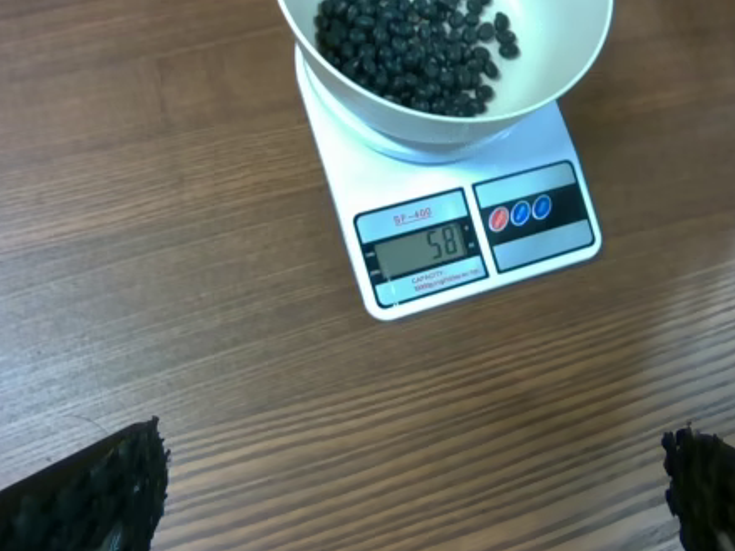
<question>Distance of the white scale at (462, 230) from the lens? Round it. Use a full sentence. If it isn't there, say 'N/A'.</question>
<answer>Measured from the camera, the white scale at (462, 230) is 31 cm away.</answer>
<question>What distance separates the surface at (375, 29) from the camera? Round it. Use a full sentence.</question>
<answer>The depth of the surface at (375, 29) is 30 cm.</answer>
